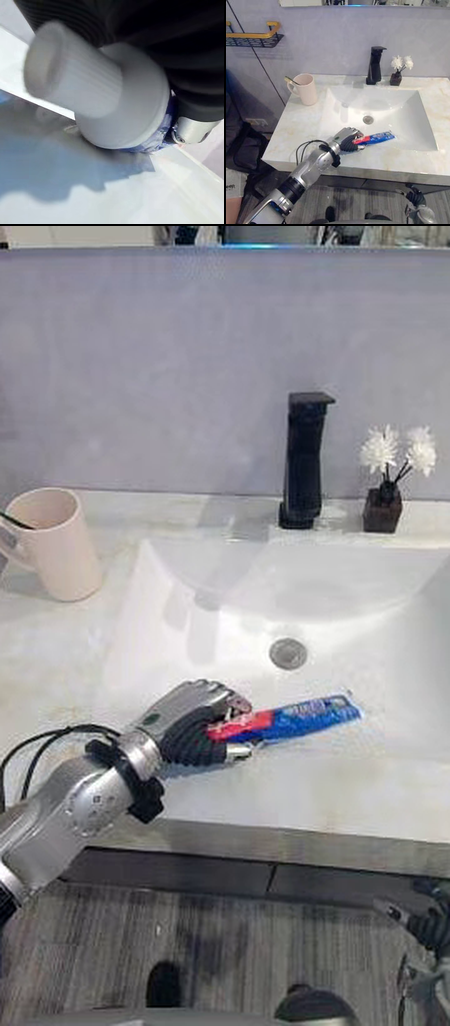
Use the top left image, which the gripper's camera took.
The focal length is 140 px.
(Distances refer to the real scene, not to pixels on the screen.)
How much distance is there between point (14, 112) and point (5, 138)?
0.03m

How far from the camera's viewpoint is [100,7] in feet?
0.22

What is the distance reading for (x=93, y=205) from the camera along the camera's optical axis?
0.193 feet

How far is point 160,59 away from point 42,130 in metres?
0.07

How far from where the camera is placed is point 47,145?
0.08 m

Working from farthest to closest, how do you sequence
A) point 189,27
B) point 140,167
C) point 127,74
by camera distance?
1. point 140,167
2. point 127,74
3. point 189,27

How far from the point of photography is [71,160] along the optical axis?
7.4cm

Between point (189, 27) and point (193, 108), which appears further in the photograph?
point (193, 108)

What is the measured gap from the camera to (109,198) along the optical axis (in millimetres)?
66

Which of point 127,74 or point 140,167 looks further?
point 140,167

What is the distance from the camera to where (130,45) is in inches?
2.55

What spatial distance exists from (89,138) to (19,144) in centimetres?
3.3

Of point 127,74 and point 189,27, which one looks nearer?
point 189,27

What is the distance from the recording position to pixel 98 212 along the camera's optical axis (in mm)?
58

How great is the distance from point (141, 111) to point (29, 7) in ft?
0.30

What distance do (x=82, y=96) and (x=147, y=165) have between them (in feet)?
0.28

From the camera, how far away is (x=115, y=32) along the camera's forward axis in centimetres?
6.4

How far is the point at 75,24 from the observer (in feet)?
0.29

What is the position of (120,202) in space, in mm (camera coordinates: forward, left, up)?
(68, -4, -45)

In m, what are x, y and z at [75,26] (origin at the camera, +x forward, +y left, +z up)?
(0.088, 0.022, 0.051)

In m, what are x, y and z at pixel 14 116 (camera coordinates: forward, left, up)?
(0.084, 0.055, -0.003)

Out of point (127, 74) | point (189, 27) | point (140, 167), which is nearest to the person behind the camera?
point (189, 27)

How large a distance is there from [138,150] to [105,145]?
0.119ft
